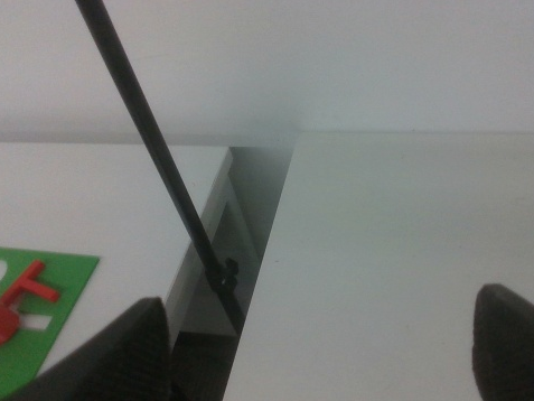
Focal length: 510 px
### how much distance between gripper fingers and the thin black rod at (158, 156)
Roughly 418 mm

